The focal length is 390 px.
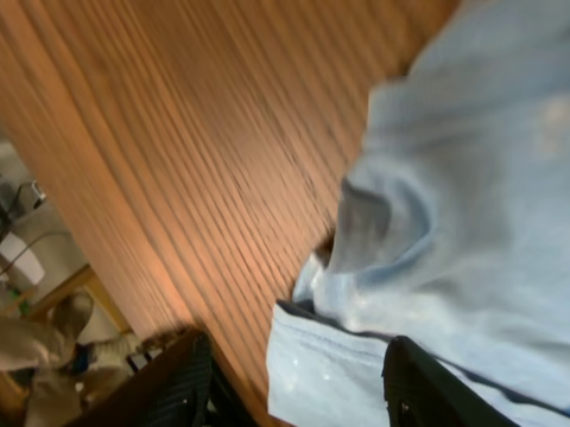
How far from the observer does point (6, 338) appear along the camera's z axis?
35.50 inches

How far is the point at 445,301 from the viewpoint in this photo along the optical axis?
17.2 cm

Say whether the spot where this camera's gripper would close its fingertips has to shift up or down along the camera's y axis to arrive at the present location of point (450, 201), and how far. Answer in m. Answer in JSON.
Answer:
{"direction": "up", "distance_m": 0.039}

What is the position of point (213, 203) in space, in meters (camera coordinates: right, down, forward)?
(-0.038, -0.005, 0.209)

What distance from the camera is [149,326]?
0.888 ft

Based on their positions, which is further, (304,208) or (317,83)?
(304,208)

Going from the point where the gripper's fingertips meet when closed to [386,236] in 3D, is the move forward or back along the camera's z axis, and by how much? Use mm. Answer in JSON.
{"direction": "forward", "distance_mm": 76}

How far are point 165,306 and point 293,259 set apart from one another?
107 millimetres

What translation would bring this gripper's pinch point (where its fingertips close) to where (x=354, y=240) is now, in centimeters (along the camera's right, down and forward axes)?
(2.9, -2.2, 8.2)

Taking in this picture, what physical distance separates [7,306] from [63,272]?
1.853 feet

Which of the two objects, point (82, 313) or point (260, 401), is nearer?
point (260, 401)

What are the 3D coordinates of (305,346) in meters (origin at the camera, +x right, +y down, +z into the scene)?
(0.012, 0.075, 0.217)

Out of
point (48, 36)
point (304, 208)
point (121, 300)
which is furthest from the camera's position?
point (121, 300)

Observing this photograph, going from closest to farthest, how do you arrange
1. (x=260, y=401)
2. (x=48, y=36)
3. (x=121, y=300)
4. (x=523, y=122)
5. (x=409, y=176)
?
(x=523, y=122) → (x=409, y=176) → (x=48, y=36) → (x=260, y=401) → (x=121, y=300)

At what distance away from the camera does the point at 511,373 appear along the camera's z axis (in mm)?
171

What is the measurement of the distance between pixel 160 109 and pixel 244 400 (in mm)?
190

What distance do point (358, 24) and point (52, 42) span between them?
0.171m

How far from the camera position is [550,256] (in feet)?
0.483

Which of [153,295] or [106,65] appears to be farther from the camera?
[153,295]

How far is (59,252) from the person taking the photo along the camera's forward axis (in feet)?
5.471

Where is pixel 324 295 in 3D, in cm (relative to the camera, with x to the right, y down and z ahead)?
(2.1, 4.3, 19.9)

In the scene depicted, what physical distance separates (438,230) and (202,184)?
12.1 centimetres

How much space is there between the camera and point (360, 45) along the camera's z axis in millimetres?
150

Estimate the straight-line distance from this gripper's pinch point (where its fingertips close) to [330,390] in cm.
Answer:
14.5

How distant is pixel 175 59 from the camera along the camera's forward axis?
18.7 cm

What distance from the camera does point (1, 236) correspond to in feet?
5.871
